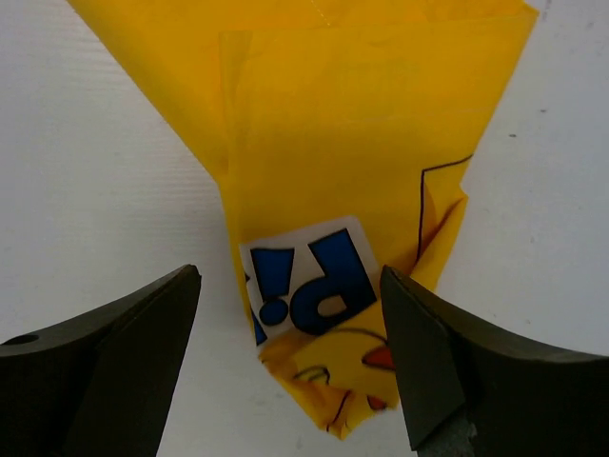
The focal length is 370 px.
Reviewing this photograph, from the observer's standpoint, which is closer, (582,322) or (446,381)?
(446,381)

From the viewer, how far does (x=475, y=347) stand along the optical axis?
0.236ft

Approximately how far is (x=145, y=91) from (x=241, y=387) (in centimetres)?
20.4

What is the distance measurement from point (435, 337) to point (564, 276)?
0.758 feet

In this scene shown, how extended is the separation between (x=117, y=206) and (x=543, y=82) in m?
0.26

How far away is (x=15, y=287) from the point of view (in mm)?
224

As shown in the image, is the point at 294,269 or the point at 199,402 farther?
the point at 199,402

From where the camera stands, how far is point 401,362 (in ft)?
0.40

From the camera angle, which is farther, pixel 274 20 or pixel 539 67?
pixel 539 67

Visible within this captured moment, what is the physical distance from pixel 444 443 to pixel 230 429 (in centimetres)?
24.0

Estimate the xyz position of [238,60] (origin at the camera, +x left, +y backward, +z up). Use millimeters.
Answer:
(32, -180, 84)

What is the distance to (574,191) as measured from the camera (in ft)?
0.79

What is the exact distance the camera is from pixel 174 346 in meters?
0.12

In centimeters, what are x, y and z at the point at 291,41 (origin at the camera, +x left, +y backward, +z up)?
(0.6, -18.0, 9.4)

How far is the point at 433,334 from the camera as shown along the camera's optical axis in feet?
0.30

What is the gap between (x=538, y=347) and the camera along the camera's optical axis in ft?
0.24

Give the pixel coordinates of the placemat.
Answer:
(352,143)

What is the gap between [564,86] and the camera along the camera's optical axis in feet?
0.70
